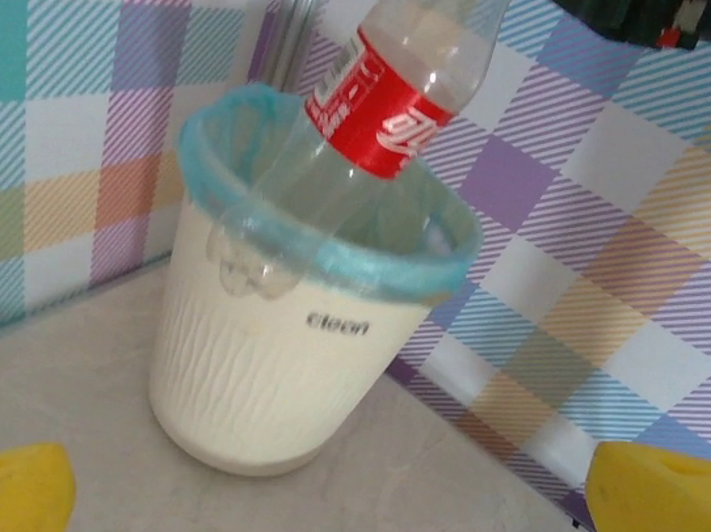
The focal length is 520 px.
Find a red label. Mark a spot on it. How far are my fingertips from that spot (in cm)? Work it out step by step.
Where the fingertips would meet: at (330, 470), depth ≈ 9.3 cm
Red label: at (373, 104), depth ≈ 23.4 cm
Forward = object depth - fingertip depth = 23.4 - 9.3 = 14.1 cm
Right of the fingertips ≈ 2.1 cm
Down from the fingertips ≈ -11.3 cm
Distance = sqrt(forward^2 + right^2 + down^2) = sqrt(14.1^2 + 2.1^2 + (-11.3)^2) = 18.2 cm
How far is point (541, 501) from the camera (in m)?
0.651
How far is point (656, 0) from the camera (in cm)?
17.1
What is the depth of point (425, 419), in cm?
68.5
